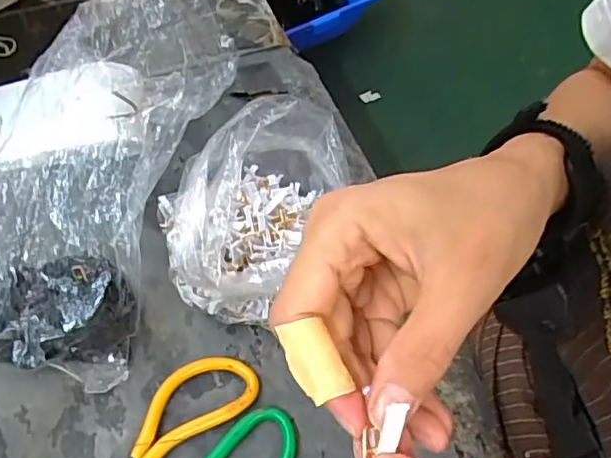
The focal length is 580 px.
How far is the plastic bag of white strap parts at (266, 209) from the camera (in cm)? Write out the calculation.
Edge pixels: (308, 99), (187, 305)
Actual size ≈ 18.0 cm
Size in pixels = √((308 − 187)² + (305 − 99)²) = 239 px
Distance = focal length × actual size ÷ size in pixels = 580 × 18.0 ÷ 239 = 43.7 cm
